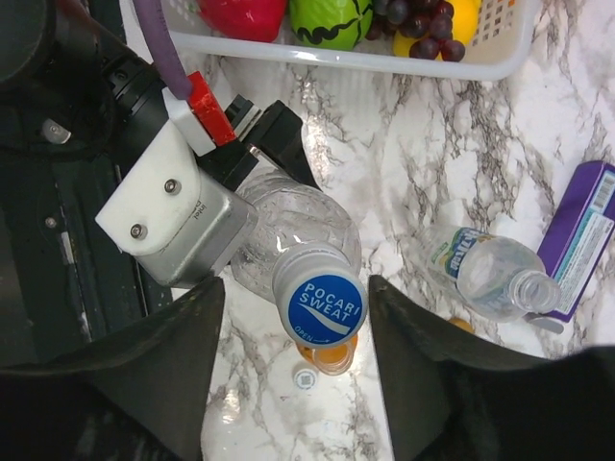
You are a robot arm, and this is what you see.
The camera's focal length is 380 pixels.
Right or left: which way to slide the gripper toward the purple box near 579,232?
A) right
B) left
A)
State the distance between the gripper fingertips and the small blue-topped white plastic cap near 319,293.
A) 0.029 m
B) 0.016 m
A)
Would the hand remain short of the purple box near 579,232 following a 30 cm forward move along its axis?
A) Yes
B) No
B)
